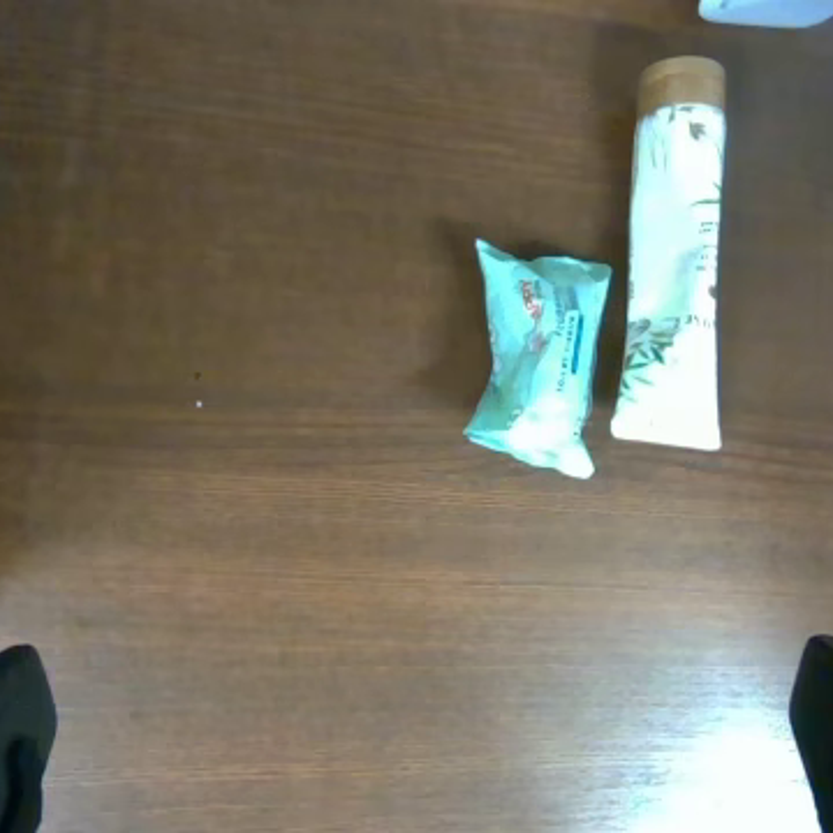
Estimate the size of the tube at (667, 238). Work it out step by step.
Actual size ≈ 22.0 cm
Edges: (666, 442), (669, 61)
Size in the image = √((669 - 666)² + (442 - 61)²) = 381 px
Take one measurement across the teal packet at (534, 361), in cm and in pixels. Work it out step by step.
Actual size ≈ 11.3 cm
Edges: (526, 461), (543, 258)
Size in the image = √((543 - 526)² + (461 - 258)²) = 204 px
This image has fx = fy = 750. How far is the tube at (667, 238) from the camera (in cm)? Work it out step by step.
Distance from the camera = focal length × actual size / size in the image = 750 × 22.0 / 381 = 43.3 cm
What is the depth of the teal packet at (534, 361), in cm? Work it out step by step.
Distance from the camera = focal length × actual size / size in the image = 750 × 11.3 / 204 = 41.5 cm
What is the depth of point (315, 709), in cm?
41.6
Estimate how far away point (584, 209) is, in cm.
44.9
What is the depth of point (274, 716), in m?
0.413
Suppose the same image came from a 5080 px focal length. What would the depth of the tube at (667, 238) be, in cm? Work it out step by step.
Distance from the camera = focal length × actual size / size in the image = 5080 × 22.0 / 381 = 293.3 cm
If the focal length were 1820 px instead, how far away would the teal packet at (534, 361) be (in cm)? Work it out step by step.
Distance from the camera = focal length × actual size / size in the image = 1820 × 11.3 / 204 = 100.8 cm
